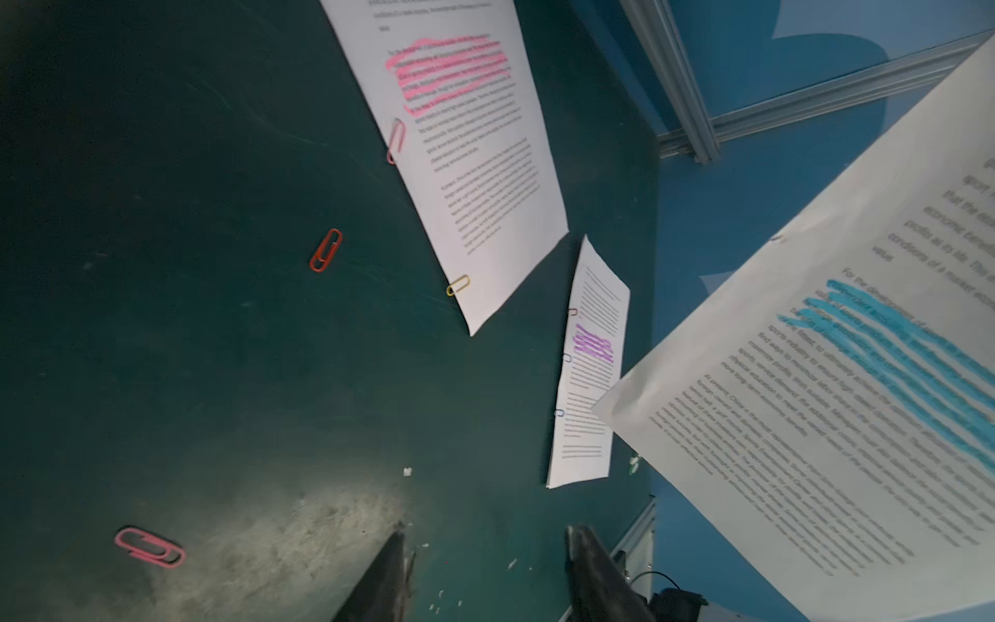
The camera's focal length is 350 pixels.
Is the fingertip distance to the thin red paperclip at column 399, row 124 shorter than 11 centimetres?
Nope.
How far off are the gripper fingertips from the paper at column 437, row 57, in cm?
About 29.5 centimetres.
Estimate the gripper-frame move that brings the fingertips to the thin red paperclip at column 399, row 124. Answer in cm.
Left: 6.2 centimetres, up: 10.3 centimetres, forward: 20.9 centimetres.
